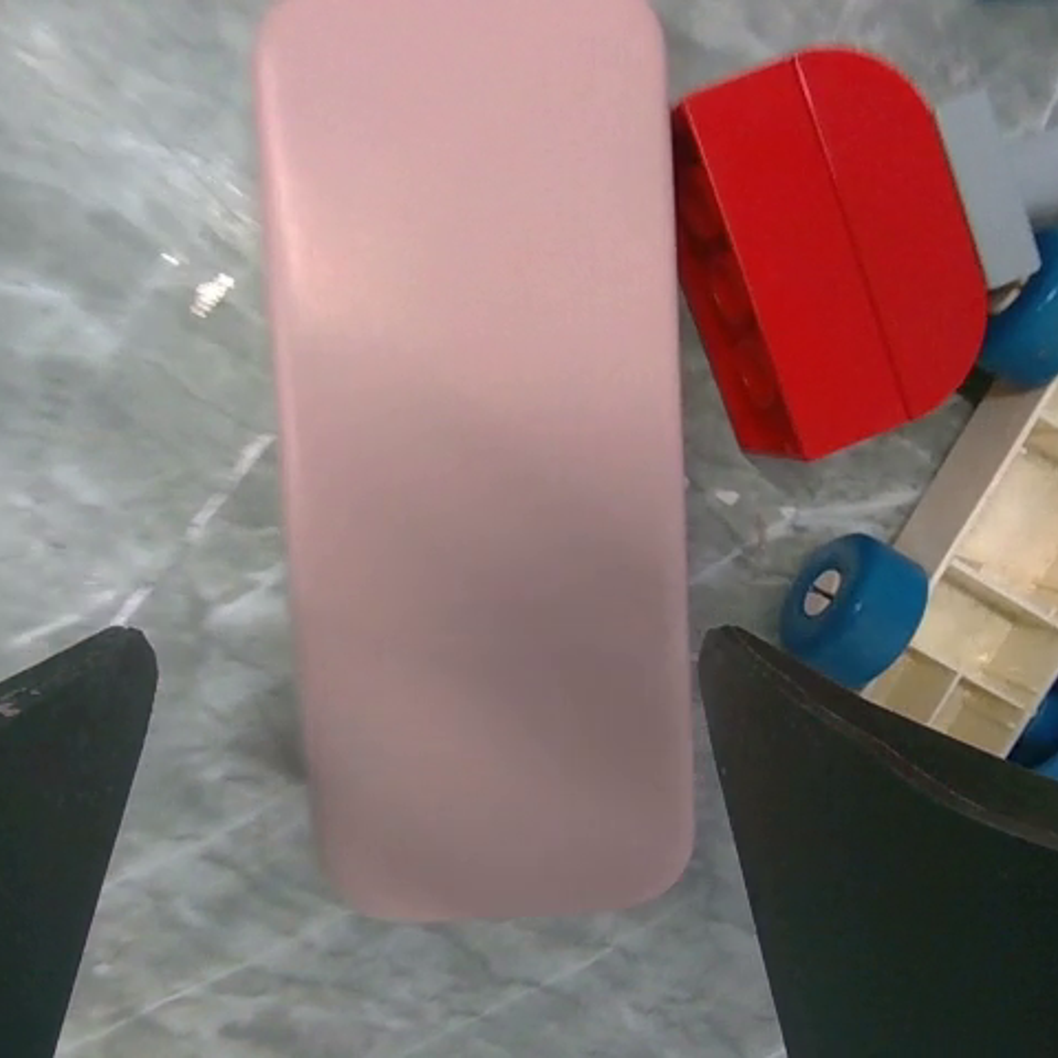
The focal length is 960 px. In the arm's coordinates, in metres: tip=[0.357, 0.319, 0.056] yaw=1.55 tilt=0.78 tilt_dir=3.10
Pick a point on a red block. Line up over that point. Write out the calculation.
Red block: at (825, 241)
Where the gripper would land: (419, 626)
Error right in the image ≈ 0.068 m
Error up in the image ≈ 0.063 m
Image right, in the arm's axes = (cos(yaw), sin(yaw)) = (cos(1.55), sin(1.55)) = (0.021, 1.000)
Image up, in the arm's axes = (-sin(yaw), cos(yaw)) = (-1.000, 0.021)
Move = error right * image right + error up * image up = 0.068 * (0.021, 1.000) + 0.063 * (-1.000, 0.021) = (-0.062, 0.069) m
New position = tip + move = (0.357, 0.319) + (-0.062, 0.069) = (0.295, 0.388) m
Length of the move = sqrt((-0.062)^2 + 0.069^2) = 0.093 m
Lined up already (within 0.02 m)? 0.093 >= 0.02, so no
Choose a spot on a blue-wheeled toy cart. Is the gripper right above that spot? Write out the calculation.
Blue-wheeled toy cart: at (1045, 530)
Where the gripper would land: (419, 626)
Error right in the image ≈ 0.124 m
Error up in the image ≈ 0.014 m
Image right, in the arm's axes = (cos(yaw), sin(yaw)) = (cos(1.55), sin(1.55)) = (0.021, 1.000)
Image up, in the arm's axes = (-sin(yaw), cos(yaw)) = (-1.000, 0.021)
Move = error right * image right + error up * image up = 0.124 * (0.021, 1.000) + 0.014 * (-1.000, 0.021) = (-0.011, 0.124) m
New position = tip + move = (0.357, 0.319) + (-0.011, 0.124) = (0.346, 0.443) m
Length of the move = sqrt((-0.011)^2 + 0.124^2) = 0.124 m
Lined up (within 0.02 m)? 0.124 >= 0.02, so no
